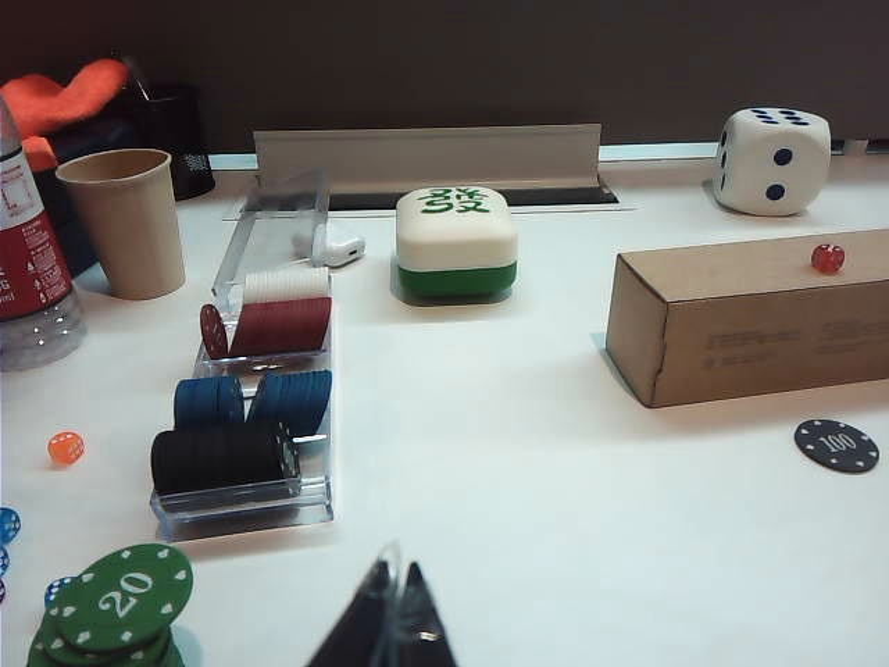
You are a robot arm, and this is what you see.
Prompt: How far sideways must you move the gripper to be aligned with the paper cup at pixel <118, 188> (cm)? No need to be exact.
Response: 22 centimetres to the left.

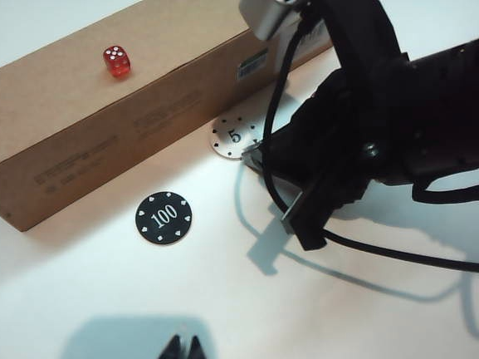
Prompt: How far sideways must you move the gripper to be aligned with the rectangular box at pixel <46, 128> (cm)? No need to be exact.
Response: 9 centimetres to the left.

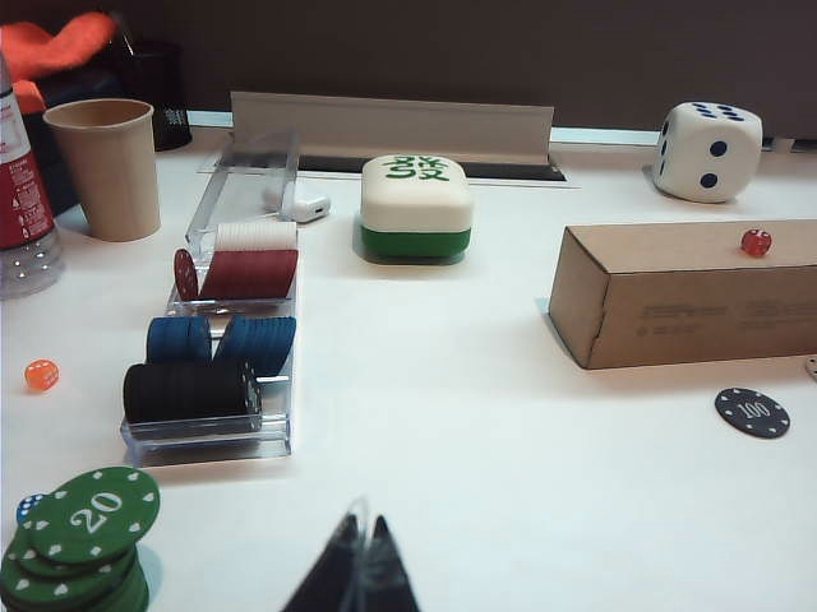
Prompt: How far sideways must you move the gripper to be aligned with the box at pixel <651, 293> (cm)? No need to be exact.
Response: 14 centimetres to the right.

